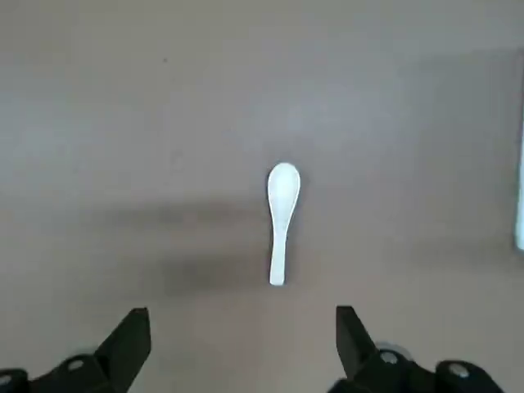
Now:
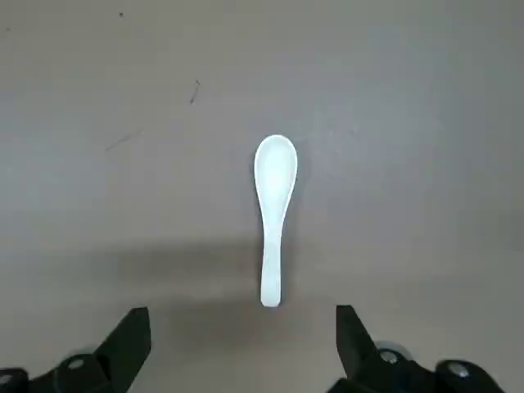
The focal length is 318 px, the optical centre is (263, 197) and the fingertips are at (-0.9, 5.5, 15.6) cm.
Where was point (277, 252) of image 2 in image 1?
[282, 250]
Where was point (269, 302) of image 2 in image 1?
[276, 281]
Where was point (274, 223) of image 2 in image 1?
[281, 228]
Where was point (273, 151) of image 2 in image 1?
[282, 175]
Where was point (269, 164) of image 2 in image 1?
[279, 185]
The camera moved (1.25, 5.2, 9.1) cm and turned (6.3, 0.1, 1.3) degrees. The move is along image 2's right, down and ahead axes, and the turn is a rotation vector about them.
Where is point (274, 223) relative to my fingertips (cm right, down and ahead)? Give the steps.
In image 1: (281, 228)
Lens distortion: small
With the camera's turn undone = (281, 228) rotated by (-6.3, -0.1, -1.3) degrees = (282, 263)
Disparity in y = 263 - 223 = 40 px
Pixels from centre = 263 - 197 = 66 px
Depth = (focal length * move down - pixels from centre * move ahead) / disparity = (318 * 5.2 - 66 * 9.1) / 40 = (1653.6 - 600.6) / 40 = 1053 / 40 = 26.3 cm
Right of the camera = (x - centre x) * depth / focal length = (274 - 263) * 26.3 / 318 = 0.9 cm
Down from the camera = (y - centre y) * depth / focal length = (223 - 197) * 26.3 / 318 = 2.2 cm
Offset = (right, down, depth) - fingertips = (0.9, 2.2, 26.3) - (-0.9, 5.5, 15.6) = (1.8, -3.3, 10.7) cm
Between the fingers? no
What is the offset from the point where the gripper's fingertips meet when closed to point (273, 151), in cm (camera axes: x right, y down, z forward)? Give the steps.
In image 1: (282, 175)
Lens distortion: small
With the camera's turn undone = (282, 175) rotated by (-6.3, -0.1, -1.3) degrees = (281, 210)
Disparity in y = 210 - 151 = 59 px
Pixels from centre = 210 - 197 = 13 px
Depth = (focal length * move down - pixels from centre * move ahead) / disparity = (318 * 5.2 - 13 * 9.1) / 59 = (1653.6 - 118.3) / 59 = 1535.3 / 59 = 26.0 cm
Right of the camera = (x - centre x) * depth / focal length = (273 - 263) * 26.0 / 318 = 0.8 cm
Down from the camera = (y - centre y) * depth / focal length = (151 - 197) * 26.0 / 318 = -3.8 cm
Offset = (right, down, depth) - fingertips = (0.8, -3.8, 26.0) - (-0.9, 5.5, 15.6) = (1.7, -9.3, 10.4) cm
Between the fingers? no
